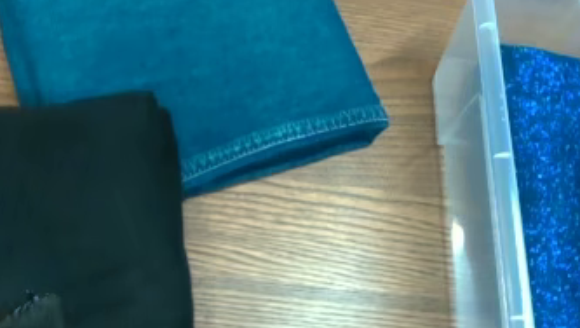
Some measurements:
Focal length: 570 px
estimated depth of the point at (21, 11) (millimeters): 386
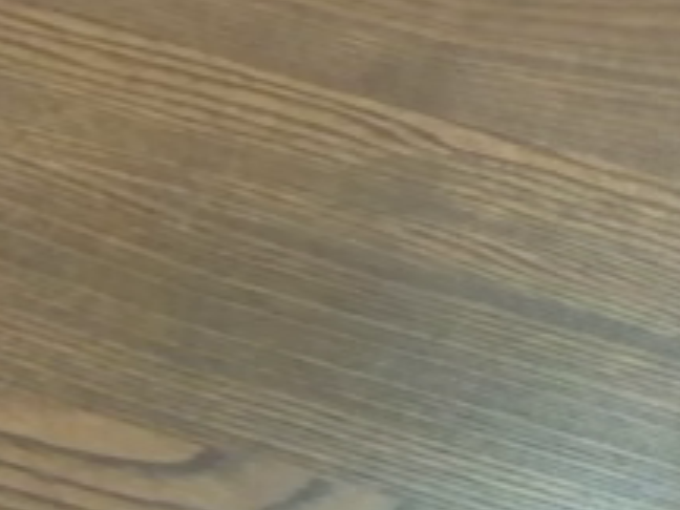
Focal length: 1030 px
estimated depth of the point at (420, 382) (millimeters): 369
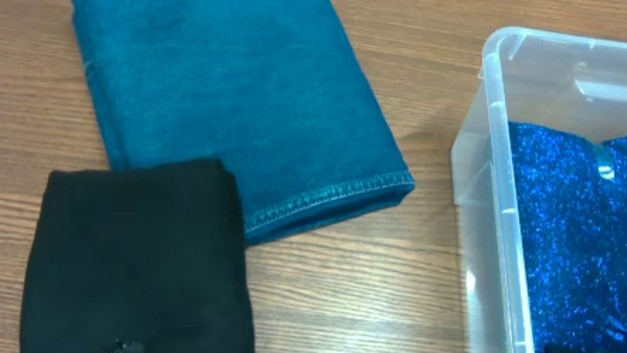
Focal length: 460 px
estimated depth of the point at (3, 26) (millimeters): 481
